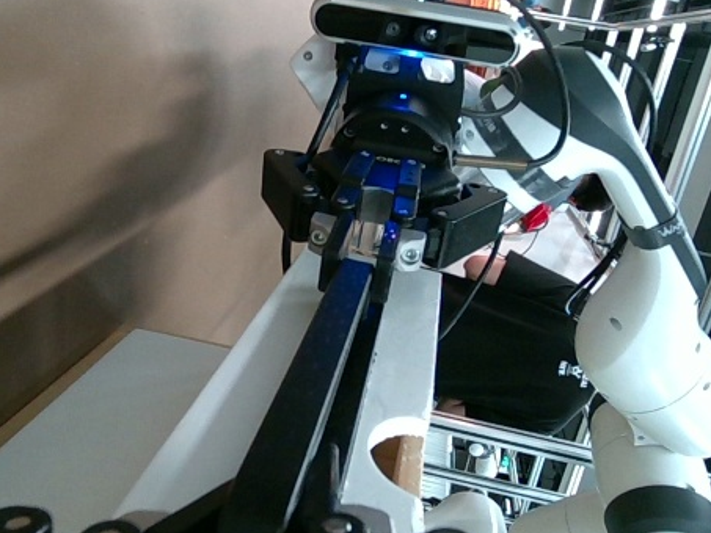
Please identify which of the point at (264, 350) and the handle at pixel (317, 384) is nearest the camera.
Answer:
The handle at pixel (317, 384)
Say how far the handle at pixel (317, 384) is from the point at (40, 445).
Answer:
0.201 m
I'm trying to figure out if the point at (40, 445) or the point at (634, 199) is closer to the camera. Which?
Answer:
The point at (40, 445)
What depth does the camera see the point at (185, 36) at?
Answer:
0.413 m
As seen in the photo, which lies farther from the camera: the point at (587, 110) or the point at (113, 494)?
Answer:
The point at (587, 110)
